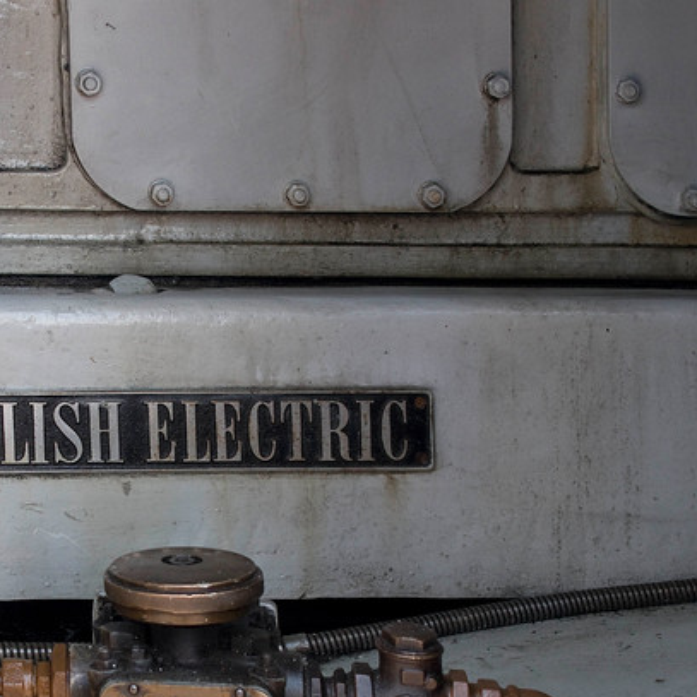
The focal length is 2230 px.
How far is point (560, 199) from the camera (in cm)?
176.3
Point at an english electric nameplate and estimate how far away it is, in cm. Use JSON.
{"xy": [141, 430], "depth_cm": 163.4}
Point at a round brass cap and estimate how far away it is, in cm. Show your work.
Location: (184, 586)
Endpoints: (107, 586), (264, 586)
Apparent size = 264 - 107 = 157 px
Real size: about 10.0 cm
Depth = focal length * real size / apparent size = 2230 * 10.0 / 157 = 142.0 cm
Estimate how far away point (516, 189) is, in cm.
175.4
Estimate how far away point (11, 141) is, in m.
1.72
